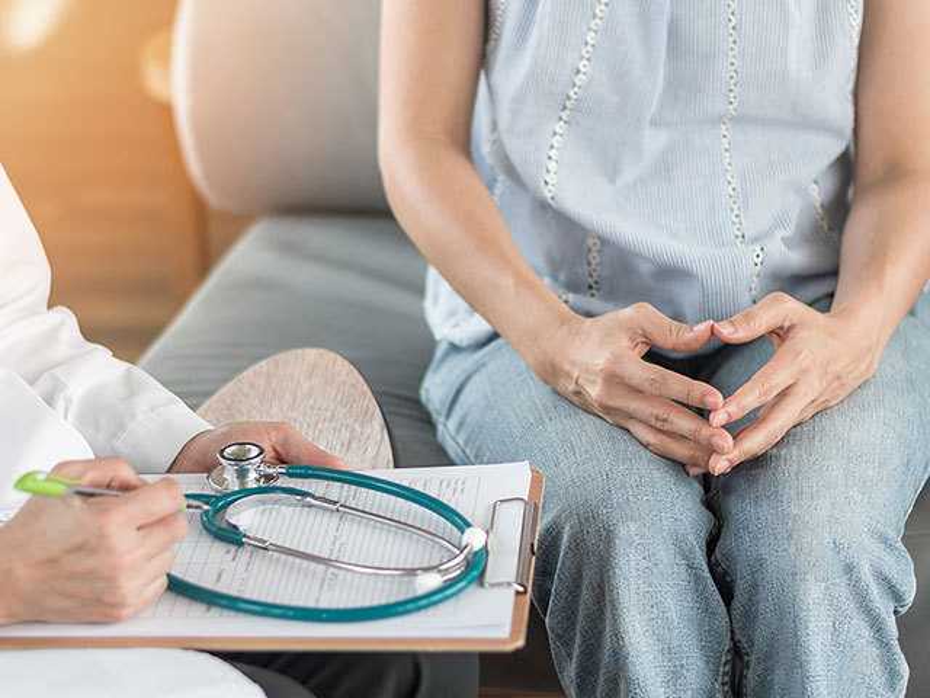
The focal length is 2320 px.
How far is the stethoscope chest piece from where the picture was taken? Tell me briefly.
The depth is 1.81 metres.

How far into the scene is the green pen seen at (74, 487), counting from the camera? Tell me briefly.
Maybe 1.68 metres.

From the camera, how far is the metal clipboard clip? Tell me briefly.
It's 1.74 metres away.

